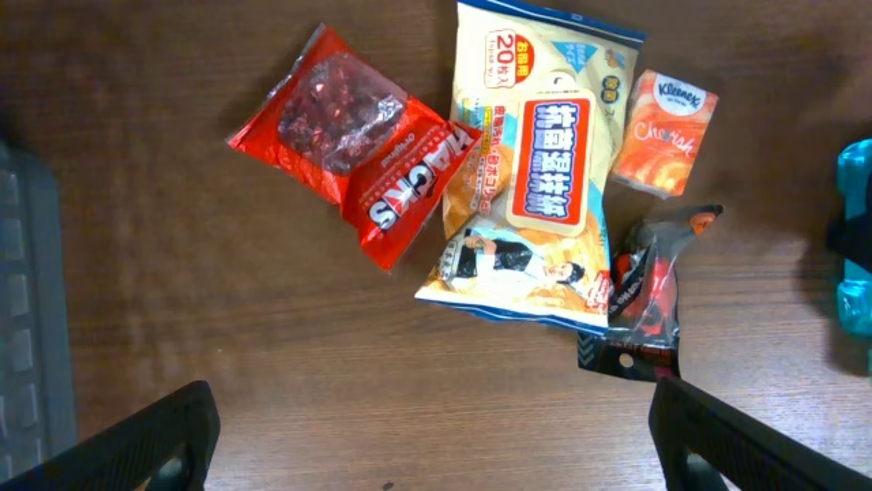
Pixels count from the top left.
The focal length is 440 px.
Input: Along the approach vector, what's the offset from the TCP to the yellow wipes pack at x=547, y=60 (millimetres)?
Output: ~249 mm
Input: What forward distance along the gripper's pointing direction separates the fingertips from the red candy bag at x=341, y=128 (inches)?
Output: ~9.2 in
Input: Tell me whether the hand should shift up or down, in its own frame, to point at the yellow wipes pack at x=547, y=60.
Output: up
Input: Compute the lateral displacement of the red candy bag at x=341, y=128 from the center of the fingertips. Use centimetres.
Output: left: 6.4 cm
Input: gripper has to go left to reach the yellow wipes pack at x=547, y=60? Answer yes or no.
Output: no
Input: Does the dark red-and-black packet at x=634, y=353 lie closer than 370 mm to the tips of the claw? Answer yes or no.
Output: yes
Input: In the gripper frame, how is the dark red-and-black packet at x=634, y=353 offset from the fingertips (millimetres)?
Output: right: 144 mm; down: 138 mm; forward: 182 mm
